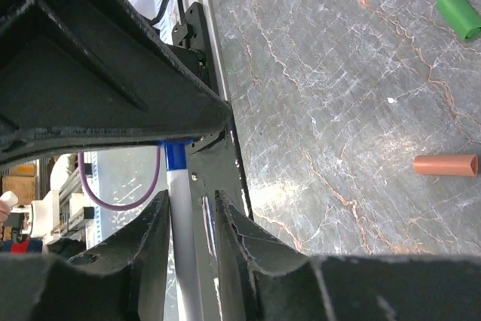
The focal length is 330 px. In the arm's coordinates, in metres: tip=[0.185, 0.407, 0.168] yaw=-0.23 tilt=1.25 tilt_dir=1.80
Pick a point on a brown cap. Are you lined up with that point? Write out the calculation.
Brown cap: at (456, 165)
Where the gripper would land if lowered straight down: (192, 196)
Gap right in the image: about 0.060 m
Gap up in the image: about 0.018 m
Image right, in the arm's axes = (cos(yaw), sin(yaw)) = (cos(-0.23), sin(-0.23)) = (0.974, -0.228)
Image up, in the arm's axes = (-sin(yaw), cos(yaw)) = (0.228, 0.974)
Move = gap right * image right + gap up * image up = 0.060 * (0.974, -0.228) + 0.018 * (0.228, 0.974) = (0.063, 0.004) m
Goal = tip + move = (0.185, 0.407) + (0.063, 0.004) = (0.248, 0.411) m
Length of the move = sqrt(0.063^2 + 0.004^2) = 0.063 m
Lined up (within 0.02 m)? 0.063 >= 0.02, so no
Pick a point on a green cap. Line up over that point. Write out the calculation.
Green cap: at (464, 20)
Where the gripper would land if lowered straight down: (192, 196)
Gap right in the image: about 0.071 m
Gap up in the image: about 0.103 m
Image right, in the arm's axes = (cos(yaw), sin(yaw)) = (cos(-0.23), sin(-0.23)) = (0.974, -0.228)
Image up, in the arm's axes = (-sin(yaw), cos(yaw)) = (0.228, 0.974)
Move = gap right * image right + gap up * image up = 0.071 * (0.974, -0.228) + 0.103 * (0.228, 0.974) = (0.093, 0.084) m
Goal = tip + move = (0.185, 0.407) + (0.093, 0.084) = (0.278, 0.491) m
Length of the move = sqrt(0.093^2 + 0.084^2) = 0.125 m
Lined up already (within 0.02 m)? 0.125 >= 0.02, so no
